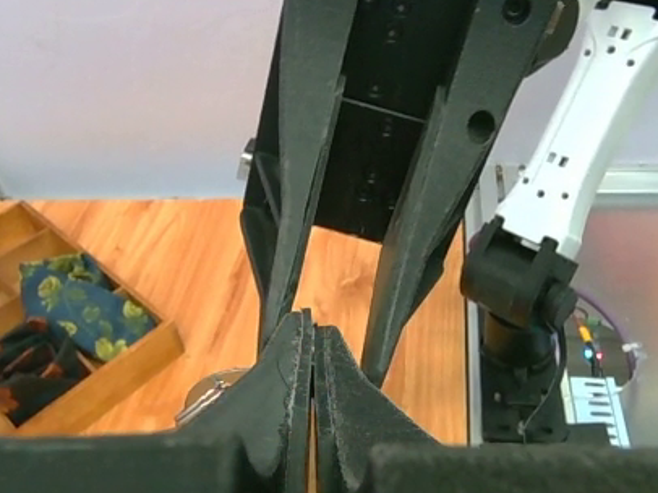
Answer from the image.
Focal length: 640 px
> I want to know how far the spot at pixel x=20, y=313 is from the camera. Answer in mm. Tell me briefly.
690 mm from the camera.
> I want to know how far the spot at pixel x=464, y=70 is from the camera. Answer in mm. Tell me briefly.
178 mm from the camera.
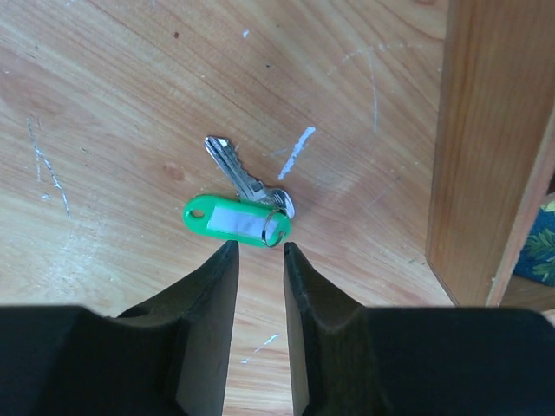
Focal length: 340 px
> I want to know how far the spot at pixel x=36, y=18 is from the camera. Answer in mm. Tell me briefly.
90 mm from the camera.
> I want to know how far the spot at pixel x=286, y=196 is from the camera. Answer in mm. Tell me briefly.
145 mm from the camera.
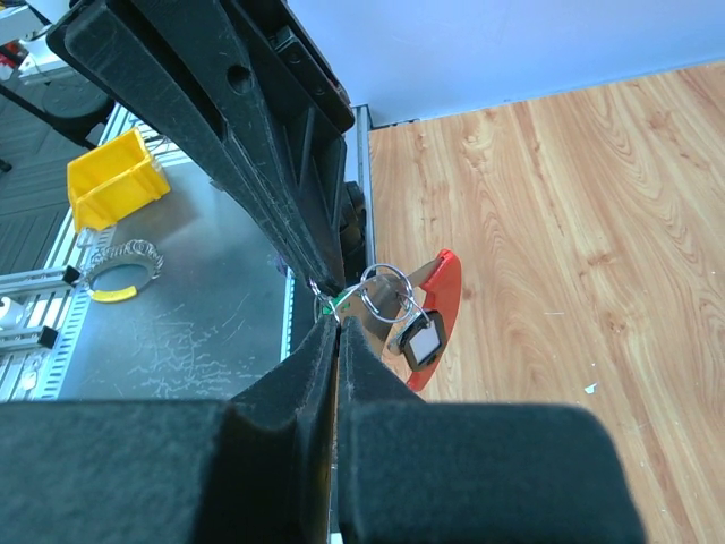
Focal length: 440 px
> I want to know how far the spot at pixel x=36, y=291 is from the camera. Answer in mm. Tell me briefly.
733 mm from the camera.
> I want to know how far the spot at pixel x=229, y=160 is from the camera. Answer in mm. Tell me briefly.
155 mm from the camera.
